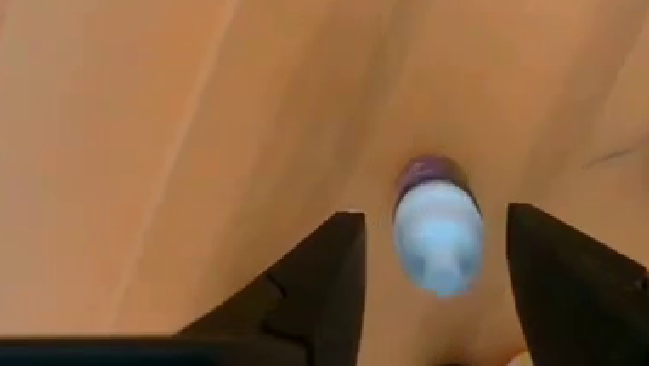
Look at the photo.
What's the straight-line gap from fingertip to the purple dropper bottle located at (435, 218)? 0.7in
